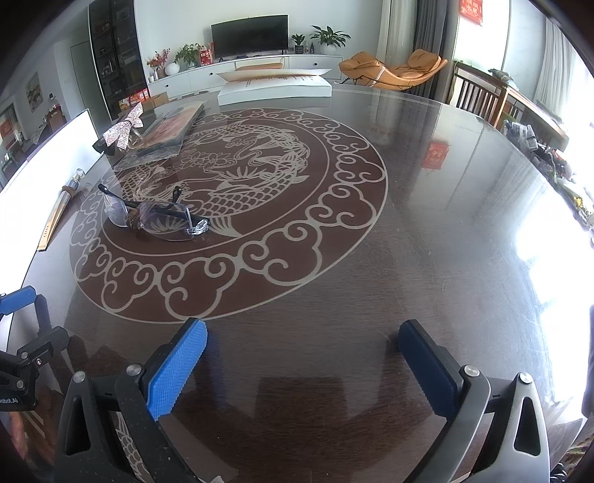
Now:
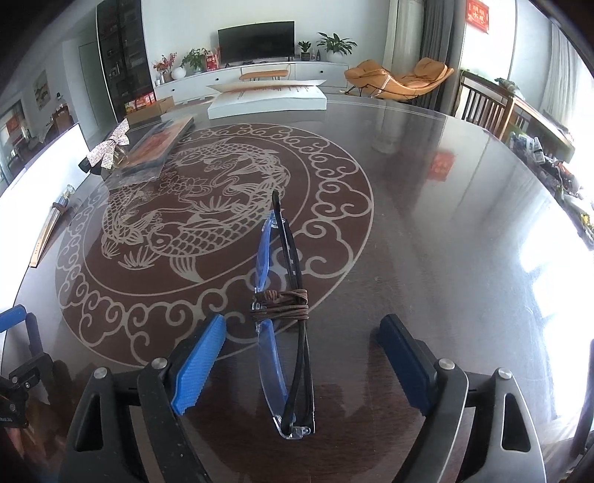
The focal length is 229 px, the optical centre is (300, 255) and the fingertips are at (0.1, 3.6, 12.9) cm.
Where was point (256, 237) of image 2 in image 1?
[288, 197]
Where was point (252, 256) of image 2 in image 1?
[287, 212]
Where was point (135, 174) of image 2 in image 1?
[152, 153]
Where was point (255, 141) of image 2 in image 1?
[270, 123]
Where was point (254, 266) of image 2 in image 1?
[290, 220]
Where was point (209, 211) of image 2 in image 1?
[238, 178]
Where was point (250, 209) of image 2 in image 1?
[278, 176]
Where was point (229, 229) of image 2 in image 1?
[261, 192]
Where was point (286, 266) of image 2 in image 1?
[319, 219]
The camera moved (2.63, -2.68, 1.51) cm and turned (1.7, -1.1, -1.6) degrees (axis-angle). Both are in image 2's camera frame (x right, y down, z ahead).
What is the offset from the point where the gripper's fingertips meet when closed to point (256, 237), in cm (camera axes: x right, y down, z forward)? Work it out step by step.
Match in image 1: (288, 197)
Lens distortion: small
Corrected for the turn = (288, 197) rotated by (-1.7, 1.1, 1.6) degrees = (294, 204)
Parallax in x = 294 - 256 = 38 px
Pixels from centre = 294 - 300 = -6 px
Depth = (focal length · move right - pixels from centre · move ahead) / parallax = (229 · 2.63 - (-6) · 1.51) / 38 = (602.27 - (-9.06)) / 38 = 611.33 / 38 = 16.1 cm
Right of the camera = (x - centre x) · depth / focal length = (256 - 300) · 16.1 / 229 = -3.1 cm
Down from the camera = (y - centre y) · depth / focal length = (237 - 255) · 16.1 / 229 = -1.3 cm
From the fingertips = (right, down, depth) - fingertips = (-3.1, -1.3, 16.1) - (0.1, 3.6, 12.9) = (-3.2, -4.9, 3.2) cm
Would closing now pinch that exact spot? no
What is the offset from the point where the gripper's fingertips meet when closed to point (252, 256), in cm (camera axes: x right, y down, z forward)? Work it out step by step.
Match in image 1: (287, 212)
Lens distortion: small
Corrected for the turn = (287, 212) rotated by (-1.7, 1.1, 1.6) degrees = (293, 219)
Parallax in x = 293 - 252 = 41 px
Pixels from centre = 293 - 300 = -7 px
Depth = (focal length · move right - pixels from centre · move ahead) / parallax = (229 · 2.63 - (-7) · 1.51) / 41 = (602.27 - (-10.57)) / 41 = 612.84 / 41 = 14.9 cm
Right of the camera = (x - centre x) · depth / focal length = (252 - 300) · 14.9 / 229 = -3.1 cm
Down from the camera = (y - centre y) · depth / focal length = (256 - 255) · 14.9 / 229 = 0.1 cm
From the fingertips = (right, down, depth) - fingertips = (-3.1, 0.1, 14.9) - (0.1, 3.6, 12.9) = (-3.2, -3.5, 2.0) cm
Would closing now pinch that exact spot? no
